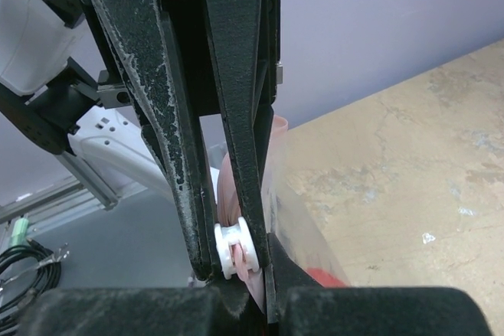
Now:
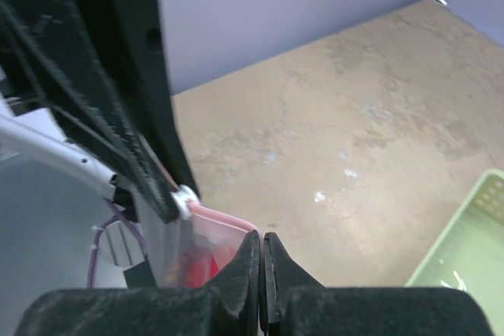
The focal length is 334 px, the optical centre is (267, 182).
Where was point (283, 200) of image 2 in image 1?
[385, 240]
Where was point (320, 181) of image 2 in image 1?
[428, 220]
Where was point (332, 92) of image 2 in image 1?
[437, 126]
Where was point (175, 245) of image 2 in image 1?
moved
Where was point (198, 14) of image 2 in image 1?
[294, 60]
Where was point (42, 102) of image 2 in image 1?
moved
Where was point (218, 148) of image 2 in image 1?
[313, 186]
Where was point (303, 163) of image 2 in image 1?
[407, 200]
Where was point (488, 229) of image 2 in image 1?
out of view
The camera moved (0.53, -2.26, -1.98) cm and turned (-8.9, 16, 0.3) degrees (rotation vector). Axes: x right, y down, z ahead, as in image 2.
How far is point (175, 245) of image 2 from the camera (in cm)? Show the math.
In image 1: it moved, so can't triangulate
Depth ≈ 17.1 cm
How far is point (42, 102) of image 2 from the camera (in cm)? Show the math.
In image 1: it moved, so can't triangulate
Depth ≈ 16.3 cm
